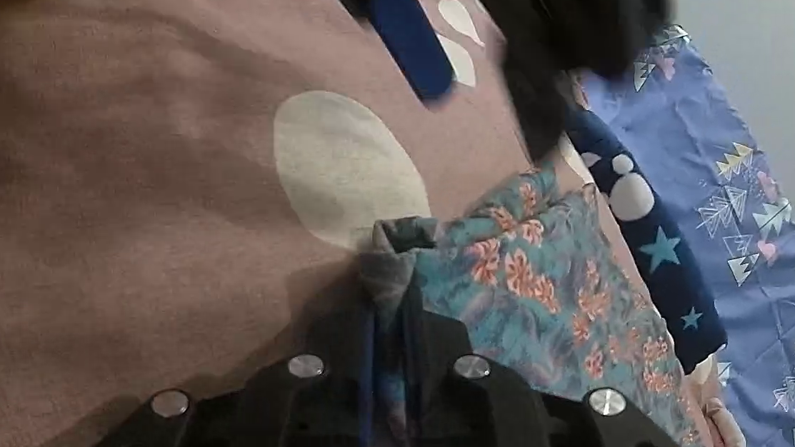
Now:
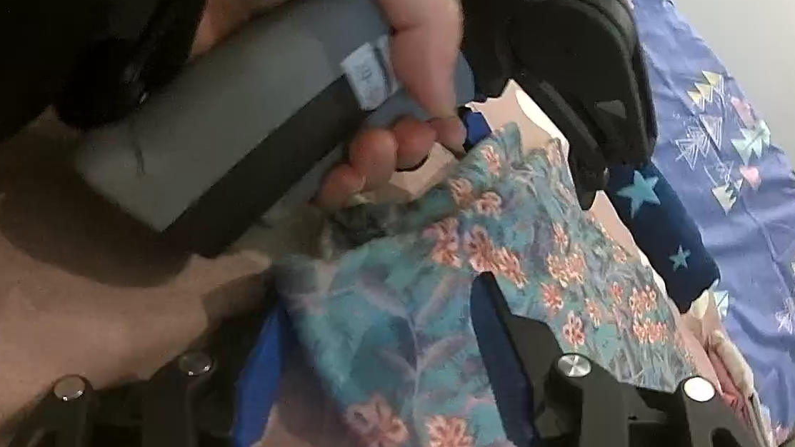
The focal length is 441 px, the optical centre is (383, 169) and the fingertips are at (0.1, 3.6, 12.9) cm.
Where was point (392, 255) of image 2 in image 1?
[433, 266]
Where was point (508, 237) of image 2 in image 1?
[547, 265]
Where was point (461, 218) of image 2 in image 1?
[504, 240]
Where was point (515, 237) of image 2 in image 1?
[554, 266]
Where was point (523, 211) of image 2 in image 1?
[561, 244]
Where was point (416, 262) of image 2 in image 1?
[455, 276]
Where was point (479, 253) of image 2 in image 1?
[516, 276]
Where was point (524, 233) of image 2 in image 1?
[562, 264]
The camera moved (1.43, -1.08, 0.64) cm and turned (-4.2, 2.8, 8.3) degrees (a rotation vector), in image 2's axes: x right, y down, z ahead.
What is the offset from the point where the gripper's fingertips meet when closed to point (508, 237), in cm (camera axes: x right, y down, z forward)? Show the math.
Same point in image 1: (547, 265)
Lens distortion: small
With the camera's turn undone = (547, 265) rotated by (4.2, -2.8, -8.3) degrees = (531, 208)
Shift in y = 208 - 237 = -29 px
Pixels from centre = 208 - 169 = 39 px
Depth = (focal length * move down - pixels from centre * move ahead) / shift = (441 * (-1.08) - 39 * 0.64) / (-29) = (-476.28 - 24.96) / (-29) = -501.24 / (-29) = 17.3 cm
Right of the camera ≈ 5.1 cm
Down from the camera ≈ 2.8 cm
From the fingertips = (right, down, depth) - fingertips = (5.1, 2.8, 17.3) - (0.1, 3.6, 12.9) = (5.0, -0.8, 4.4) cm
Would closing now pinch that exact spot? no
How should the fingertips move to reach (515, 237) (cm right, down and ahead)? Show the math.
Same point in image 1: (554, 266)
Lens distortion: small
With the camera's turn undone = (554, 266) rotated by (4.2, -2.8, -8.3) degrees = (537, 208)
Shift in y = 208 - 237 = -29 px
Pixels from centre = 208 - 169 = 39 px
Depth = (focal length * move down - pixels from centre * move ahead) / shift = (441 * (-1.08) - 39 * 0.64) / (-29) = (-476.28 - 24.96) / (-29) = -501.24 / (-29) = 17.3 cm
Right of the camera ≈ 5.4 cm
Down from the camera ≈ 2.8 cm
From the fingertips = (right, down, depth) - fingertips = (5.4, 2.8, 17.3) - (0.1, 3.6, 12.9) = (5.3, -0.8, 4.4) cm
Would closing now pinch that exact spot? no
